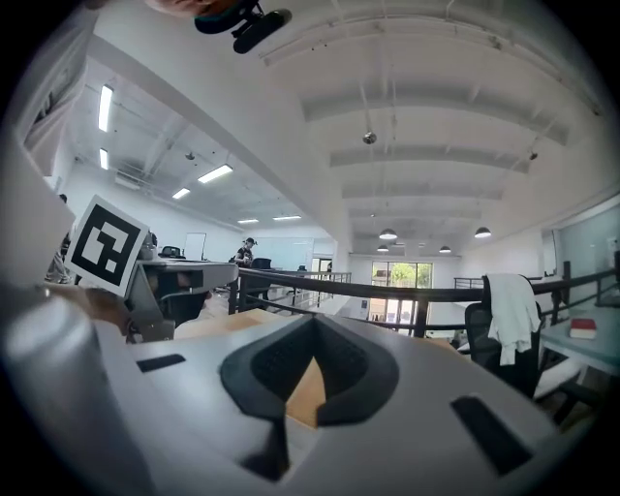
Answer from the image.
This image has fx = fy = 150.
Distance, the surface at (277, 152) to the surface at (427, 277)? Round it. The distance is about 7.4 meters.
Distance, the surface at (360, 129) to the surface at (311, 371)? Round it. The distance is about 3.4 meters.
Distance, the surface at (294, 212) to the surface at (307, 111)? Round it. The distance is about 4.4 meters.
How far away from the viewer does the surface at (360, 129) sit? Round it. It's 2.3 meters away.
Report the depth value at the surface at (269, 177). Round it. I'd say 1.8 meters.
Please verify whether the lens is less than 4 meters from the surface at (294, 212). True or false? False
